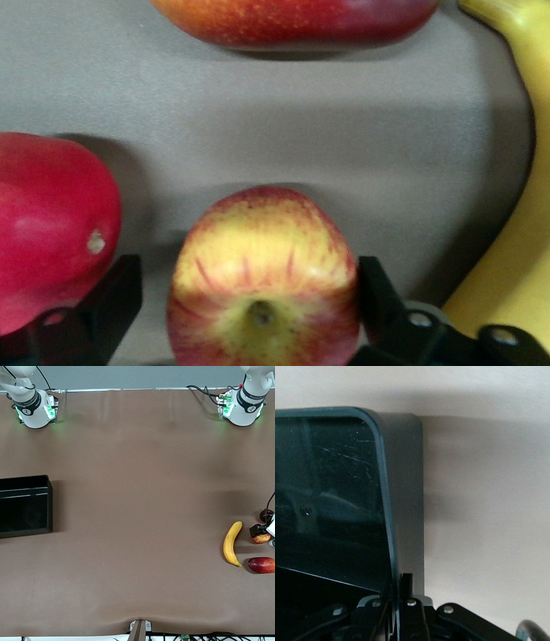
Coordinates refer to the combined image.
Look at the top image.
The left/right displacement of the apple seen at (261, 289) relative to the tool tip is 0.7 centimeters to the right.
The left/right displacement of the banana seen at (542, 190) relative to the tool tip is 12.5 centimeters to the right.
The distance between the camera and the apple seen at (261, 289) comes out to 12.1 centimeters.
In the wrist camera image, the vertical offset of the banana seen at (542, 190) from the gripper's pointing line is 3.7 centimeters up.
